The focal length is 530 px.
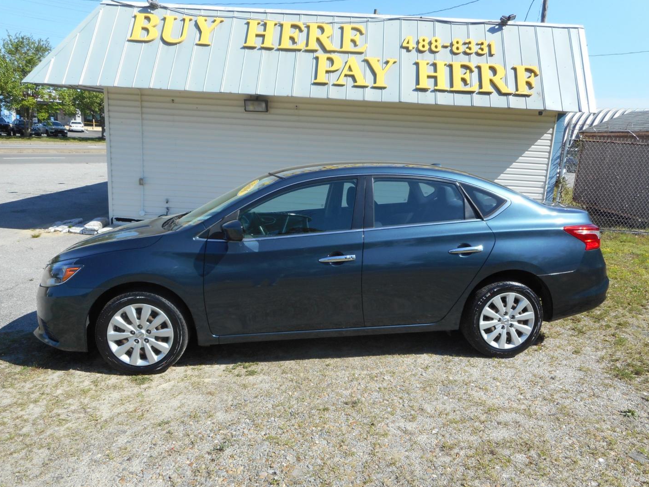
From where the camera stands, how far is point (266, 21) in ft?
30.8

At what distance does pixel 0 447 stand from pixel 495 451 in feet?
10.1

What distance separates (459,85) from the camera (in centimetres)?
901

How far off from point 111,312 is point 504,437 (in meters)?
3.01

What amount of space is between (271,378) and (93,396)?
133 centimetres

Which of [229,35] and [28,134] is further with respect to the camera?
[28,134]

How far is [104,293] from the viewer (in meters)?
4.21

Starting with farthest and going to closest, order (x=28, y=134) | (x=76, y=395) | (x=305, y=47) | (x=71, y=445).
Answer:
(x=28, y=134) → (x=305, y=47) → (x=76, y=395) → (x=71, y=445)

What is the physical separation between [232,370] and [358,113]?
6.50 metres

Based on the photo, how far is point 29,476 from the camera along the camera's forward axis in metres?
3.04

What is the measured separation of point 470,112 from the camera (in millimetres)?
9664

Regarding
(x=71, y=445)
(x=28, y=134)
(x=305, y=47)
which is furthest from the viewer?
(x=28, y=134)

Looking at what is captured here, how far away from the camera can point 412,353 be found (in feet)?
15.6

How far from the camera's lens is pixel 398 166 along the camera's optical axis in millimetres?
4699

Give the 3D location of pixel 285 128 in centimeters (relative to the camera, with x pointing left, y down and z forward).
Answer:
(73, -213, 983)

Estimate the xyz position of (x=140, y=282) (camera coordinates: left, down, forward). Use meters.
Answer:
(1.48, 0.32, 4.25)

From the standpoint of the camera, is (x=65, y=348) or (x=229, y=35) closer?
(x=65, y=348)

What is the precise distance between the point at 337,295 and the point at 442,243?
0.97 m

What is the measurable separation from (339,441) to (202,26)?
815cm

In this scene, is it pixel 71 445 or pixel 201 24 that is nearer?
pixel 71 445

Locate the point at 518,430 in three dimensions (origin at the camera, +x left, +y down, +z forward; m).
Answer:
(-1.29, 1.24, 3.52)

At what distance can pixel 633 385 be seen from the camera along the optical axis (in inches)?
164

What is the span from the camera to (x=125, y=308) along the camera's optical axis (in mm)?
4152
